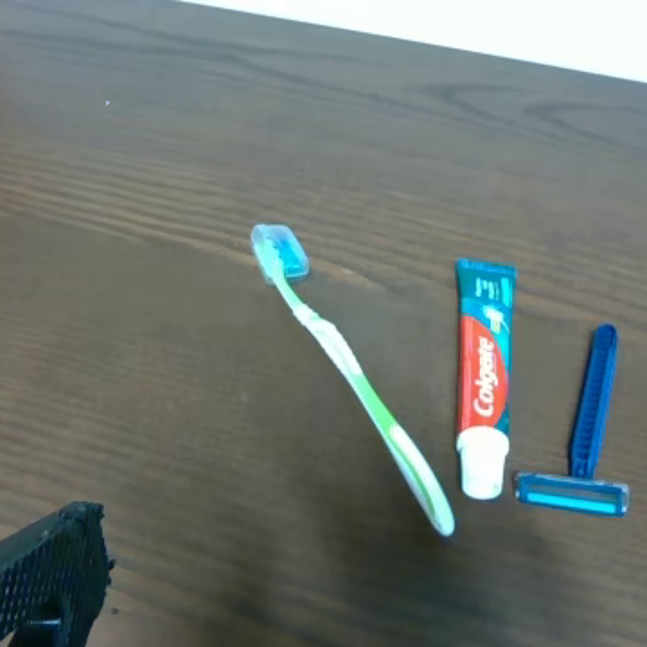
Q1. Find the left/right offset of the toothpaste near (482, 376) relative to the tips of the gripper. Answer in mm.
A1. right: 50 millimetres

Q2. I want to know how far the toothbrush near (353, 376) is from the camera. Answer in mm.
A2. 274 millimetres

Q3. side-to-side offset of the toothbrush near (353, 376) from fingertips
Answer in mm.
A3. left: 9 millimetres

Q4. Would the toothpaste near (482, 376) remain out ahead of the end effector after it moves 60 millimetres forward? Answer yes or no.
A4. yes

